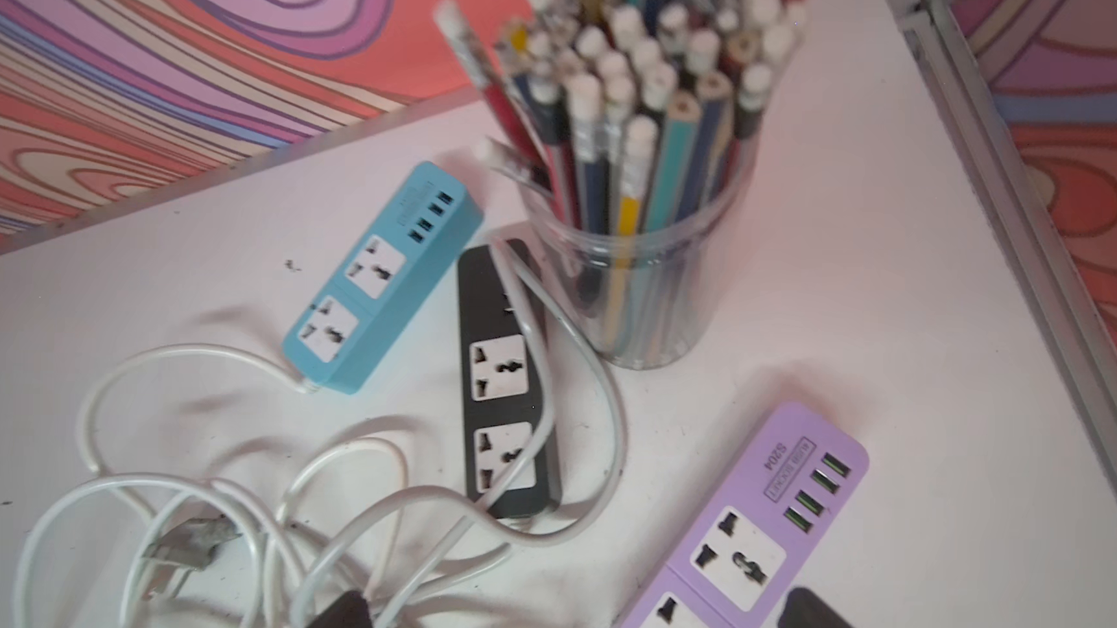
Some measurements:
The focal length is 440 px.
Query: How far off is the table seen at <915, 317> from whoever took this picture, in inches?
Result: It's about 10.0 in away.
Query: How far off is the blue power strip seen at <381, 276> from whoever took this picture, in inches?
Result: It's about 11.7 in away.
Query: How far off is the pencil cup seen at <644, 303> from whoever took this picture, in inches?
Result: It's about 7.2 in away.
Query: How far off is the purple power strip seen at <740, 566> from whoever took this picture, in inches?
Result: It's about 8.4 in away.
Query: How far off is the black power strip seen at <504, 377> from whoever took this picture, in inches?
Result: It's about 10.2 in away.
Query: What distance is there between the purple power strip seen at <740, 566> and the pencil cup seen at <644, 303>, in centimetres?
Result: Best guess: 13.0 cm.
